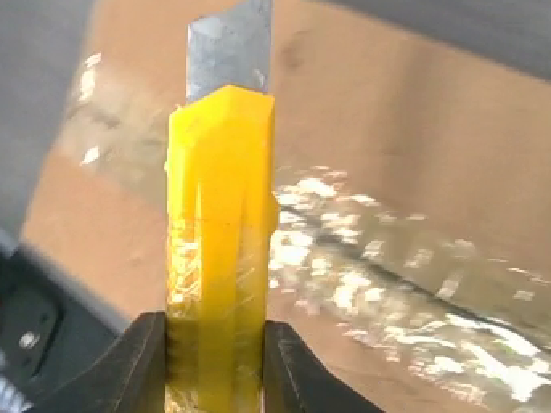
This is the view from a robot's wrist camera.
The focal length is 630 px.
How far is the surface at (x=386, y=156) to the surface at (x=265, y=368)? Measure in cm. Roughly 13.6 centimetres.
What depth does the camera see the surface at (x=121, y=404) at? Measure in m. Roughly 0.086 metres.
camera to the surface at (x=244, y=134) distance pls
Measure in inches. Roughly 5.2 inches.
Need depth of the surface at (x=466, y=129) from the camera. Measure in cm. Roughly 22.4 centimetres.
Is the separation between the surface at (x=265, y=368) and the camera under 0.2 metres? Yes.
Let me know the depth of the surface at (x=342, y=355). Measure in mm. Roughly 246 millimetres.
